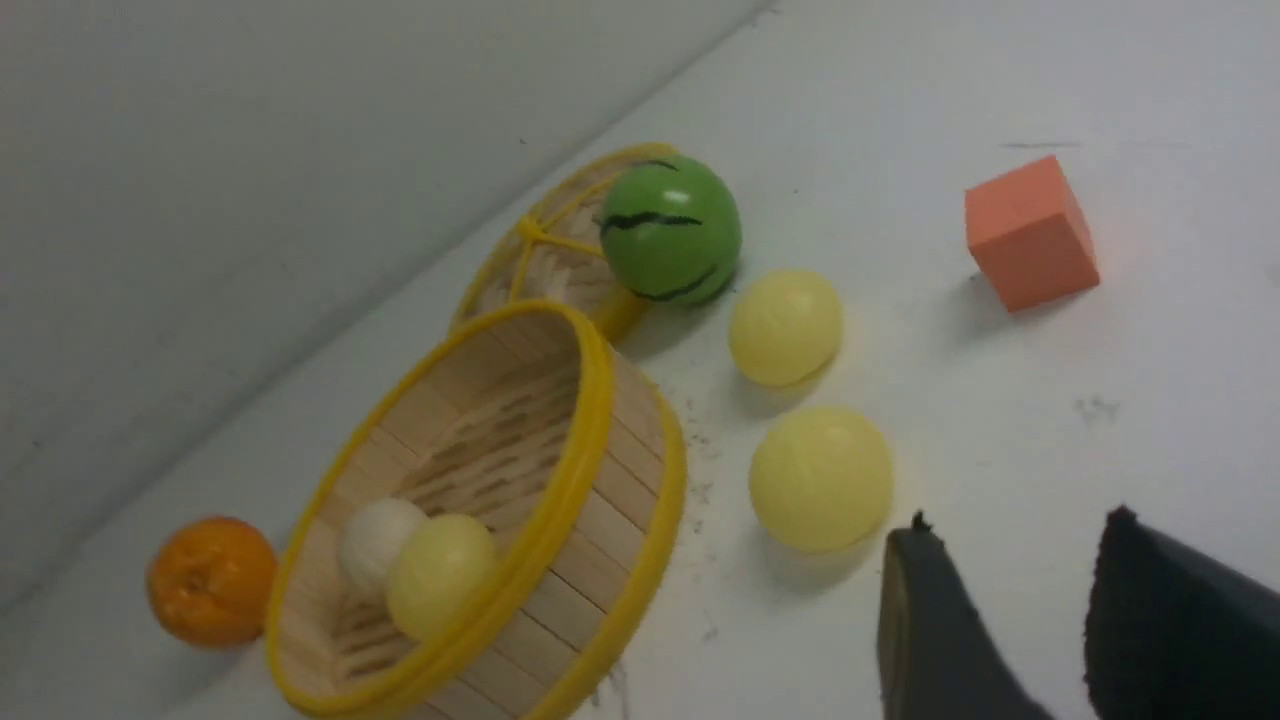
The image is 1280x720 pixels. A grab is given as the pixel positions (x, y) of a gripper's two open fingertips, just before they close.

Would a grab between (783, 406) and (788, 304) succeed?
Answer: Yes

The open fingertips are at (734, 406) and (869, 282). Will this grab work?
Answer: Yes

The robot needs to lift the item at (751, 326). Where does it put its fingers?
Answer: [[738, 402], [868, 289]]

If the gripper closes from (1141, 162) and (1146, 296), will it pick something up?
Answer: No

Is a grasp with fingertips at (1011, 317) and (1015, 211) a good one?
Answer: Yes

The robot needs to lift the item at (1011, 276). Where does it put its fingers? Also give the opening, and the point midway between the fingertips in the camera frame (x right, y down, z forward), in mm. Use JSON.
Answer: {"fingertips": [[970, 278], [1125, 221]], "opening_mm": 58, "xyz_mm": [145, -47, 344]}

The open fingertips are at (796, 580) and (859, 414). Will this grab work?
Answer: Yes

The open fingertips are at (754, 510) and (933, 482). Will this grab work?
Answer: Yes

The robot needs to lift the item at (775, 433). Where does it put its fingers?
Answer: [[763, 566], [912, 423]]

